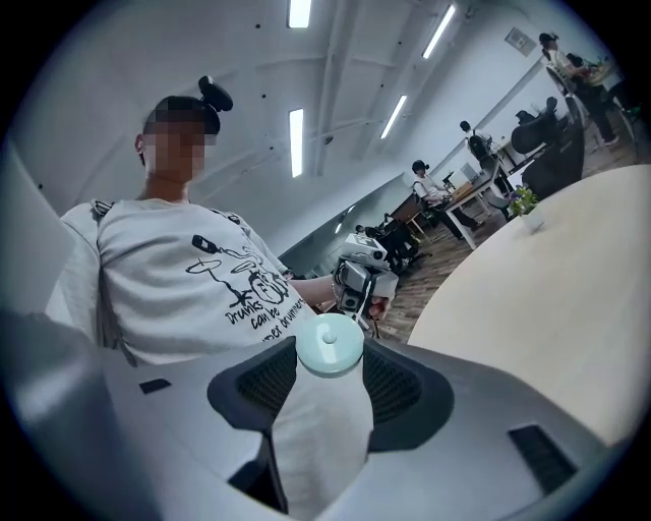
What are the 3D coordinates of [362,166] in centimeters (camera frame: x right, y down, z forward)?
(120.4, -338.0, 468.2)

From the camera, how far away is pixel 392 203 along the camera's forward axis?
625.1 cm

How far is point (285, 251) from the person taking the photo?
385.6 cm

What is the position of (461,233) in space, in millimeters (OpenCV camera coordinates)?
(2609, -617, 2420)

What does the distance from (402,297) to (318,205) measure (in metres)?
3.22

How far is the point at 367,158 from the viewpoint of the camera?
4772 mm

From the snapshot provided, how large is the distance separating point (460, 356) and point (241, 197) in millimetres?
4164

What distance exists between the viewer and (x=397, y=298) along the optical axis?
105.12 inches

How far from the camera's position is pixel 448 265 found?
224.2 cm

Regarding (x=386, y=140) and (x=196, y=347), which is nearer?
(x=196, y=347)

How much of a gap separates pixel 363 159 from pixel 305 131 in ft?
9.24

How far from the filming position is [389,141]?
4.46 metres

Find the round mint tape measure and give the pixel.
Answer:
(331,344)

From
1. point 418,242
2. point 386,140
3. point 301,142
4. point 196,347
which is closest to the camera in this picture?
point 196,347

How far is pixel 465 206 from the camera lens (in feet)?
11.15

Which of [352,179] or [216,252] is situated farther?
[352,179]

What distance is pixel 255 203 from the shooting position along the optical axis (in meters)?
3.58

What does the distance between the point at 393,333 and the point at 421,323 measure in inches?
60.75
